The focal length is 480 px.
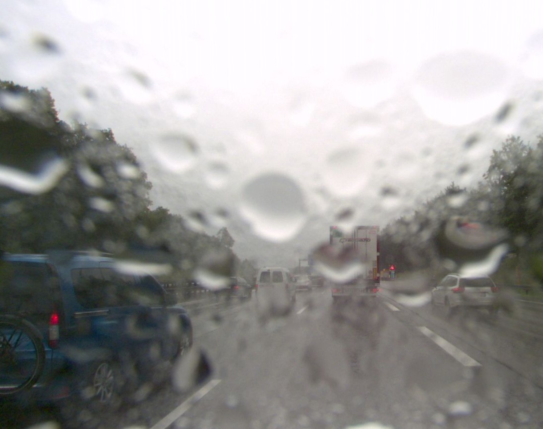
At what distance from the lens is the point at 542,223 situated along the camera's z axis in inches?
1674

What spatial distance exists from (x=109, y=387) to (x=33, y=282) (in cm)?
135

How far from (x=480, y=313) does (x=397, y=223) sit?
1006cm

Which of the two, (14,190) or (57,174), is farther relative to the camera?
(57,174)

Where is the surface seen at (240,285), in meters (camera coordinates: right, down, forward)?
(-1.66, 4.42, 30.40)

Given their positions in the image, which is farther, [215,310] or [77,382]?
[215,310]

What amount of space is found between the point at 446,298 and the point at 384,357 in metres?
8.30

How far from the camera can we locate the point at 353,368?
2363 centimetres

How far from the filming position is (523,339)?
31.8ft

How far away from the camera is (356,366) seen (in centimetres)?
2365

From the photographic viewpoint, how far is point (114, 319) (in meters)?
5.97

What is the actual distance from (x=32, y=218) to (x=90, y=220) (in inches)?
498

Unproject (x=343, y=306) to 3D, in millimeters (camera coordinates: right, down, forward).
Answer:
(3851, 4696, 24360)

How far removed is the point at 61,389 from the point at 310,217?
68.8 feet

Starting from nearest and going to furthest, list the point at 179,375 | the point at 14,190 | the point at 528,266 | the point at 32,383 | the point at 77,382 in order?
the point at 32,383 → the point at 77,382 → the point at 179,375 → the point at 528,266 → the point at 14,190

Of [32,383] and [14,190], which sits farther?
[14,190]

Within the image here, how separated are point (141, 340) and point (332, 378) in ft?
61.9

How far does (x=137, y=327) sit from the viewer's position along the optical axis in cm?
650

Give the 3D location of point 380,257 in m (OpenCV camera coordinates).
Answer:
(5.76, 2.19, 24.33)

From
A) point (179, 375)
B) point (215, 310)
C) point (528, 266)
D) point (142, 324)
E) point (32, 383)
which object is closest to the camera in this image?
point (32, 383)

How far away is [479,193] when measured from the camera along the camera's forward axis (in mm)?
50307

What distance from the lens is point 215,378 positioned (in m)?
7.08

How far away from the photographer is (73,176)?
3235 inches
